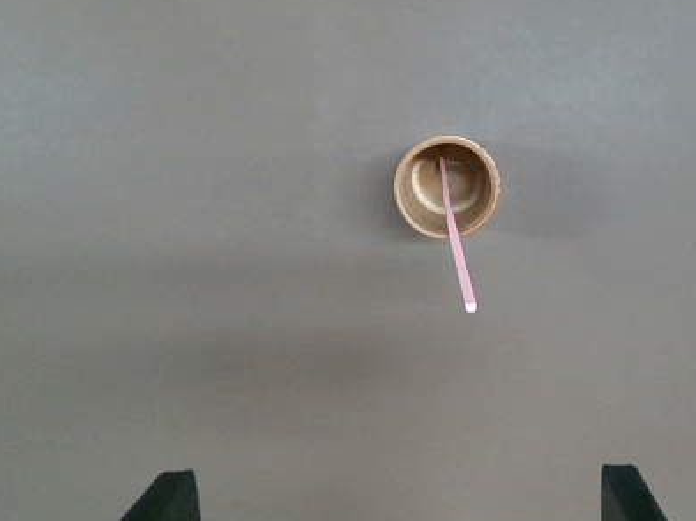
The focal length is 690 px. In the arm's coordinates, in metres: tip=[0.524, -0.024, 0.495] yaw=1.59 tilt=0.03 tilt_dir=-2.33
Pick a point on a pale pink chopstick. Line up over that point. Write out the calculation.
Pale pink chopstick: pixel (451, 223)
Where the gripper would land: (440, 242)
Gap right in the image ~ 0.011 m
Gap up in the image ~ 0.028 m
Image right, in the arm's axes = (cos(yaw), sin(yaw)) = (cos(1.59), sin(1.59)) = (-0.019, 1.000)
Image up, in the arm's axes = (-sin(yaw), cos(yaw)) = (-1.000, -0.019)
Move = gap right * image right + gap up * image up = 0.011 * (-0.019, 1.000) + 0.028 * (-1.000, -0.019) = (-0.028, 0.010) m
New position = tip + move = (0.524, -0.024) + (-0.028, 0.010) = (0.496, -0.014) m
Length of the move = sqrt((-0.028)**2 + 0.010**2) = 0.030 m
Lined up to begin with (within 0.02 m)? 0.030 >= 0.02, so no
